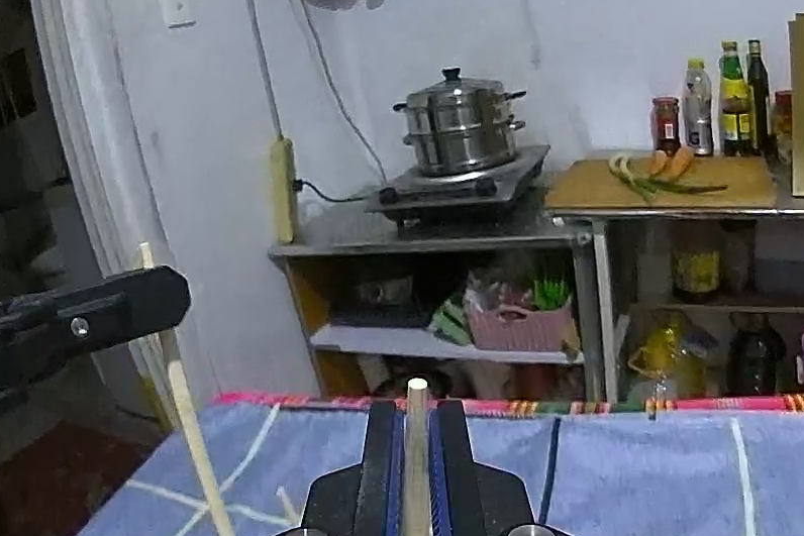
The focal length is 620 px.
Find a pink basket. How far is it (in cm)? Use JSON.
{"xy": [494, 327], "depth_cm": 129.5}
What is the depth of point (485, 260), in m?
1.360
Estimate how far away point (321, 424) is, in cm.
64.4
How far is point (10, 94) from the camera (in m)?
2.569
